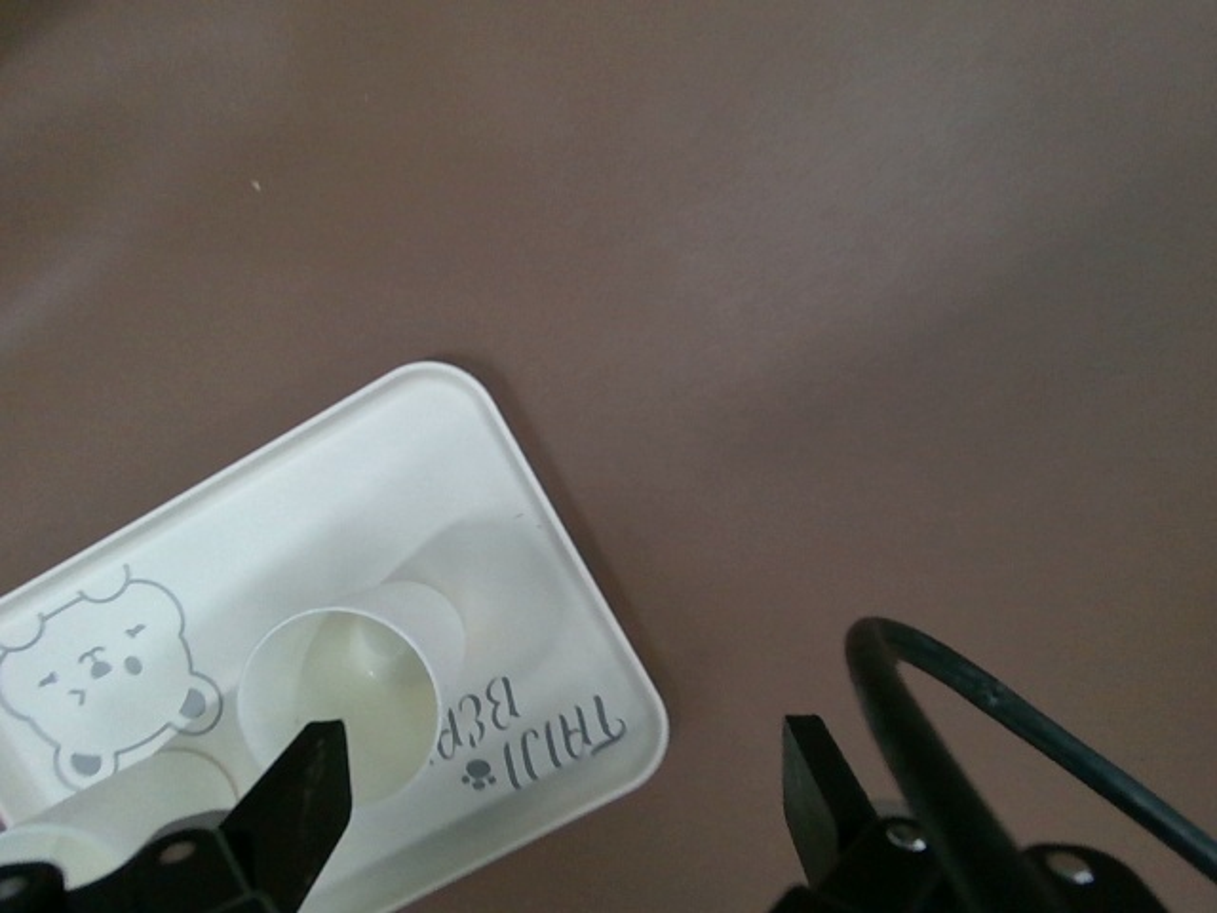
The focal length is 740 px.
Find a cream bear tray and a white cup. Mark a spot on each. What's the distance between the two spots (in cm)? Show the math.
Cream bear tray: pixel (407, 480), depth ≈ 34.3 cm
White cup: pixel (369, 660), depth ≈ 35.1 cm
Gap in the image plane ≈ 8.9 cm
Depth gap = 35.1 - 34.3 = 0.8 cm
Total distance = sqrt(gap in the image plane^2 + depth gap^2) = sqrt(8.9^2 + 0.8^2) = 8.9 cm
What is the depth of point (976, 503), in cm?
33.5
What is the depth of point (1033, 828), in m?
0.345
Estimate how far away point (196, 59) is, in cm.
33.5
